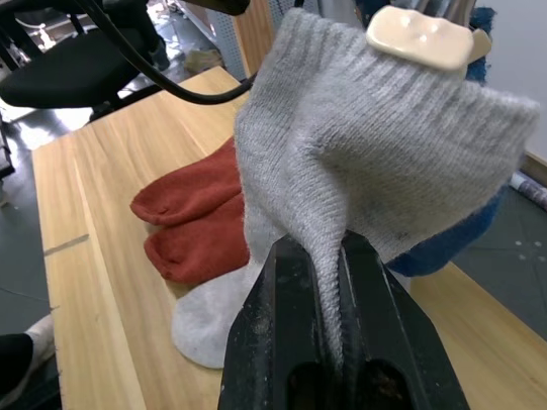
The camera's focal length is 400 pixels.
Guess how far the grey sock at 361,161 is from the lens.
7.7 centimetres
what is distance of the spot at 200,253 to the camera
33.3 centimetres
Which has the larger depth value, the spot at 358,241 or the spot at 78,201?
The spot at 78,201
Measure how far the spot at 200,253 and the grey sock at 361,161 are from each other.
27.2 centimetres
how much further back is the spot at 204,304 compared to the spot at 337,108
22.2 centimetres
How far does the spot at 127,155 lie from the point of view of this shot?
47.4 centimetres
